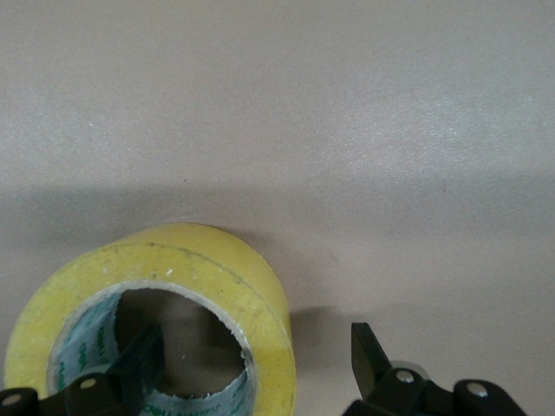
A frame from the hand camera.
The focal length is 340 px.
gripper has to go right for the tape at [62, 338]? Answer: No.
